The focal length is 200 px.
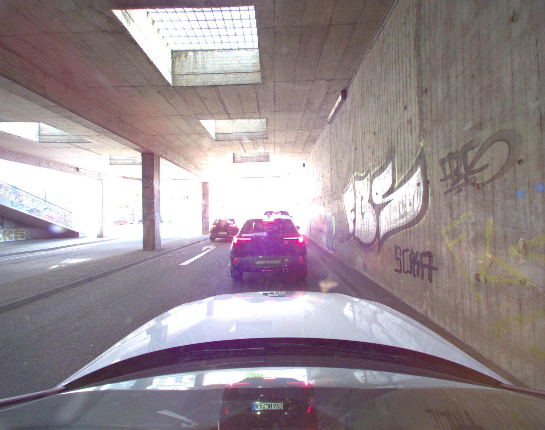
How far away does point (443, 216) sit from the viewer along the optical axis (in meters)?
2.48

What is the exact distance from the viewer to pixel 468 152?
214 centimetres

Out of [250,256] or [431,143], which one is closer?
[431,143]

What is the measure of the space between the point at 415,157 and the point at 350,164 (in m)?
2.57

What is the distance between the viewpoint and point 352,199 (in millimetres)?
5359

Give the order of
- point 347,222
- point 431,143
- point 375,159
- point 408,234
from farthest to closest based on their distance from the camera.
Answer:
1. point 347,222
2. point 375,159
3. point 408,234
4. point 431,143

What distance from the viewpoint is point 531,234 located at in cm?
164

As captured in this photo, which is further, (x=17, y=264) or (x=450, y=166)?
(x=17, y=264)

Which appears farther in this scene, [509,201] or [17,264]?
[17,264]

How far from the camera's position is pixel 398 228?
339 centimetres

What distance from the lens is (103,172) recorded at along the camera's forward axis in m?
14.8

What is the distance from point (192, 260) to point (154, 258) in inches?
62.8

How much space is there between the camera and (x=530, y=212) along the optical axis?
165 centimetres

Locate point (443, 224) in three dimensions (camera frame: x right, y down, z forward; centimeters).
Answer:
(204, 13, 249)

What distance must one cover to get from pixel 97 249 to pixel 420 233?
1288 centimetres

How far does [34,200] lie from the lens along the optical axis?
41.8ft

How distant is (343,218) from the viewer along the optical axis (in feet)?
20.1

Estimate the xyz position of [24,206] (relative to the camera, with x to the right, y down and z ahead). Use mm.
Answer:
(-15032, -432, 12173)

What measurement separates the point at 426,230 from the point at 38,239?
2165 cm

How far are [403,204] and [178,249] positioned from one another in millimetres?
8888

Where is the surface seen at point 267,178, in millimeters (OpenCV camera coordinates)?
(-729, -3056, 17878)

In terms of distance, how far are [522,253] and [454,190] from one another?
855 mm

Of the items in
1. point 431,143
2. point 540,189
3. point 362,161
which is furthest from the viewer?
point 362,161
